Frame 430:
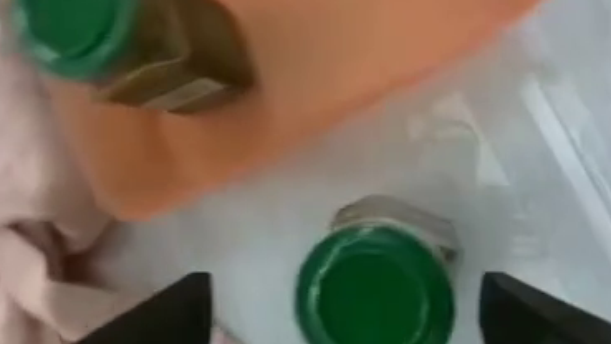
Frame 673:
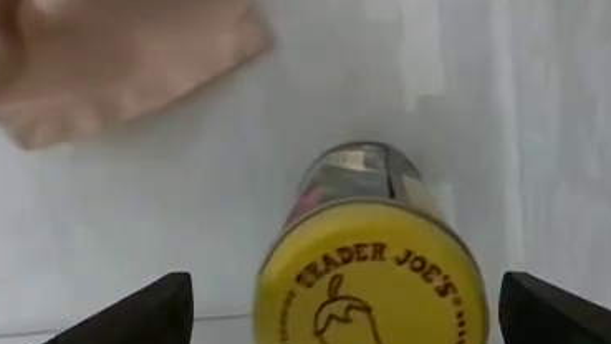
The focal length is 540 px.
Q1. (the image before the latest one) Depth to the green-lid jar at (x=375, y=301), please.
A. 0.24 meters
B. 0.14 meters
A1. B.

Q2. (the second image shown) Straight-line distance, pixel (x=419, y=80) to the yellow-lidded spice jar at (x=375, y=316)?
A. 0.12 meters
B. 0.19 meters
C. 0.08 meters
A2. A.

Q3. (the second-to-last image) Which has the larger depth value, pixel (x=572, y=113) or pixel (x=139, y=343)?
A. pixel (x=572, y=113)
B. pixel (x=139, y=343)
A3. A.

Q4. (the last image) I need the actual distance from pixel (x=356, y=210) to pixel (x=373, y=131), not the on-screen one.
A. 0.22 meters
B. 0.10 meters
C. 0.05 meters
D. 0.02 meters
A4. B.

